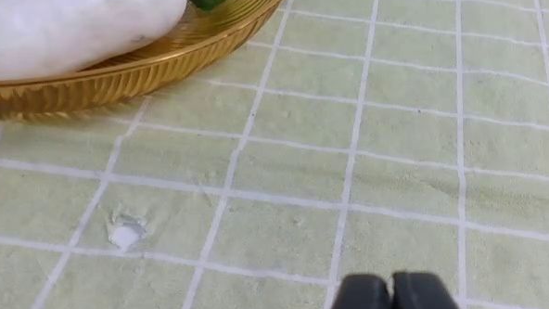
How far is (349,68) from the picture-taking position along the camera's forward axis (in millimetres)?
428

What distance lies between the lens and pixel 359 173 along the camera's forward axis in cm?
36.0

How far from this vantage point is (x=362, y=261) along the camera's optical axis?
12.57 inches

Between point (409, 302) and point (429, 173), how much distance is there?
0.263 m

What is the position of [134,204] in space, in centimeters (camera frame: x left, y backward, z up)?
(5.5, -34.0, -2.0)

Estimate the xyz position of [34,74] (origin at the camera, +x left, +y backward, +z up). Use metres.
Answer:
(0.100, -0.367, 0.034)

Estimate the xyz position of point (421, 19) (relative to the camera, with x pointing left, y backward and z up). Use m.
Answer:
(-0.084, -0.472, 0.077)

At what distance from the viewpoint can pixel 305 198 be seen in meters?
0.346

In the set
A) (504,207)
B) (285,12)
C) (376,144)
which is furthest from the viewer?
(285,12)

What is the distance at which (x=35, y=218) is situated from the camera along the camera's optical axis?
1.093ft

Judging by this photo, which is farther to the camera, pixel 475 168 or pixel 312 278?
pixel 475 168

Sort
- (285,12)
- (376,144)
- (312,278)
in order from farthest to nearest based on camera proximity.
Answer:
(285,12) > (376,144) > (312,278)

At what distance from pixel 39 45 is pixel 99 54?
30mm

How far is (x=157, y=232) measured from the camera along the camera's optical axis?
32.8 cm

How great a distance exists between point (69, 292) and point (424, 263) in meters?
0.129

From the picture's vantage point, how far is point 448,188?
0.354 m

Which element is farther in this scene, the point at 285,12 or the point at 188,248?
the point at 285,12

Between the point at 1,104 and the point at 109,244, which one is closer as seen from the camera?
the point at 109,244

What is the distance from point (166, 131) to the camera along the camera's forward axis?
1.240 feet

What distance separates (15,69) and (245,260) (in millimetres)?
129

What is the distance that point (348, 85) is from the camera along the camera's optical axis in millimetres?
415

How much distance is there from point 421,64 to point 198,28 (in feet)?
0.384

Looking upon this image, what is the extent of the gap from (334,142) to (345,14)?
0.122 meters
